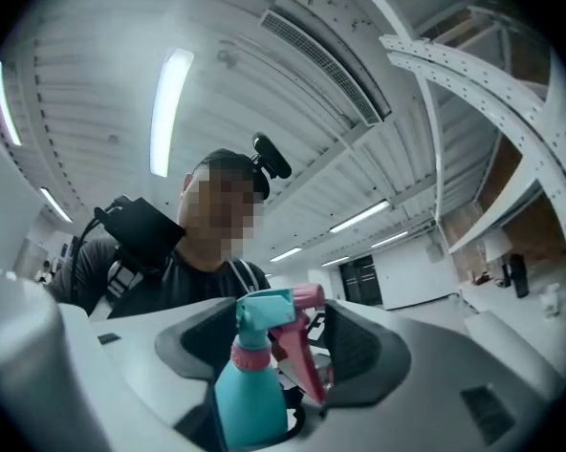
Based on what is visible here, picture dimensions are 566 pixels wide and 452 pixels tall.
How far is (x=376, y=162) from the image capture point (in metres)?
1.945

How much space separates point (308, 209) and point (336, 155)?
1.446m

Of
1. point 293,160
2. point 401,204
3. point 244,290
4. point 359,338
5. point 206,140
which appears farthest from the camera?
point 401,204

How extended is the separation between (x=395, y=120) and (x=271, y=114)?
1537 mm

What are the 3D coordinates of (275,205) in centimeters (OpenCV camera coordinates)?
(-12.0, -33.8, 241.2)

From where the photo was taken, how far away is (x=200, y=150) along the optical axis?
1.478 metres

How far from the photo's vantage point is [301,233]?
3927 millimetres

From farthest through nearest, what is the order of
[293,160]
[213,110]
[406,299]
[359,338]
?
1. [406,299]
2. [293,160]
3. [213,110]
4. [359,338]

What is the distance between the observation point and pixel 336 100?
1191 mm

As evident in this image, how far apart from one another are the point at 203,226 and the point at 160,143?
56.59 inches

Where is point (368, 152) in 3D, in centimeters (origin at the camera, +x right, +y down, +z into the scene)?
(122.3, -105.5, 178.0)

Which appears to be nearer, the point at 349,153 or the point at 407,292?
the point at 349,153

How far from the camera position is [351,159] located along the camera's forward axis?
1889mm

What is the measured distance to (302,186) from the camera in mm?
2020

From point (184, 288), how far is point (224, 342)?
0.200 meters

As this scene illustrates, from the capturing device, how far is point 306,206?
2845mm

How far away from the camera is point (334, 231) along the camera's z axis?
3012 millimetres

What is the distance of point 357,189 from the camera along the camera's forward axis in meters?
2.513

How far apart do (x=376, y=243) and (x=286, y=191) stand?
423.9cm

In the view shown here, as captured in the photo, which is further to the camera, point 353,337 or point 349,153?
point 349,153

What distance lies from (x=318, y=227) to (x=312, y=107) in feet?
9.460

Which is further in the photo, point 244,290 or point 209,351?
point 244,290

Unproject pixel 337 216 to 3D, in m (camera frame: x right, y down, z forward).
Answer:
(1.306, -0.230, 3.320)
